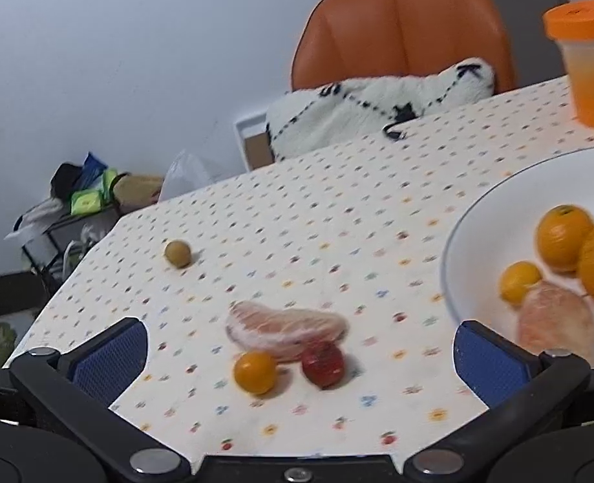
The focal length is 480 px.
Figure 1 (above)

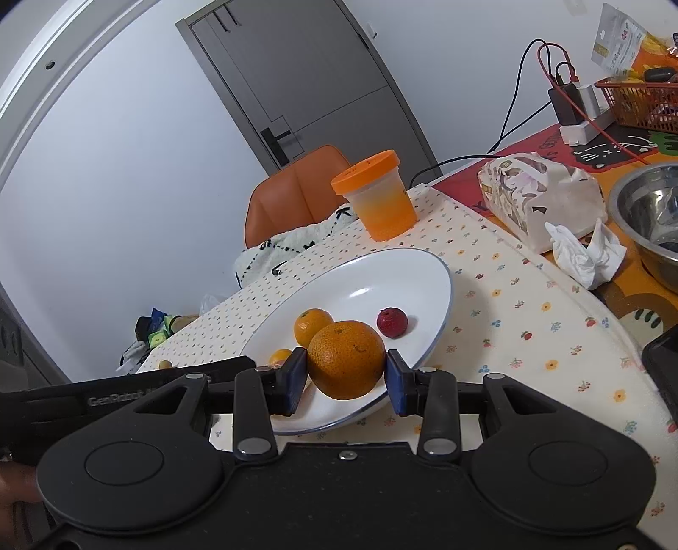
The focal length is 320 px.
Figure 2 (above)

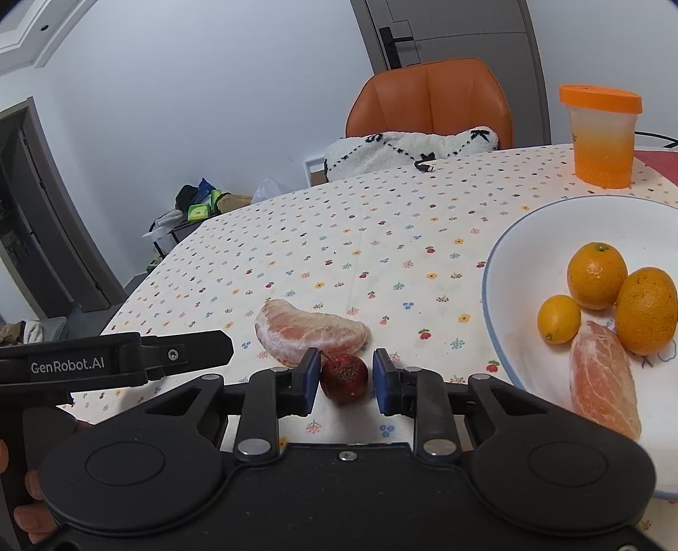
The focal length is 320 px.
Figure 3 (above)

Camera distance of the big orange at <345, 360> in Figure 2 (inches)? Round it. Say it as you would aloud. five inches
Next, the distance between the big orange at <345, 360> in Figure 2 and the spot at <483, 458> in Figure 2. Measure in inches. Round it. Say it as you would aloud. three inches
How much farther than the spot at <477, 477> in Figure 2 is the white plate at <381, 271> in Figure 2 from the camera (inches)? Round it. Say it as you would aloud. ten inches
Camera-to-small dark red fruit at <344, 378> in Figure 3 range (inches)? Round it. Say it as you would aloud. six inches
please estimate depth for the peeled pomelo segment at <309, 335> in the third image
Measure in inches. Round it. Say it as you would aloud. seven inches
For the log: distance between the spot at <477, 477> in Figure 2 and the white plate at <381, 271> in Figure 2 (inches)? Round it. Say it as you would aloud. eleven inches
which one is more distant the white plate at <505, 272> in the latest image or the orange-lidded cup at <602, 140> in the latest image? the orange-lidded cup
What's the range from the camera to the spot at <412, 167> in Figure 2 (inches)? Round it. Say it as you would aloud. sixty-nine inches
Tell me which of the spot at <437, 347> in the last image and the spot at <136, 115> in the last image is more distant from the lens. the spot at <136, 115> in the last image
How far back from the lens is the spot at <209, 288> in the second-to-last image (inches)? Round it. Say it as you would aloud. seventy-four inches
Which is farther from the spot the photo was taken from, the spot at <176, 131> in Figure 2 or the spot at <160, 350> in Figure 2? the spot at <176, 131> in Figure 2
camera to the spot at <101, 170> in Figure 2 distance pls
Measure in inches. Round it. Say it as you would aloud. fifty-eight inches
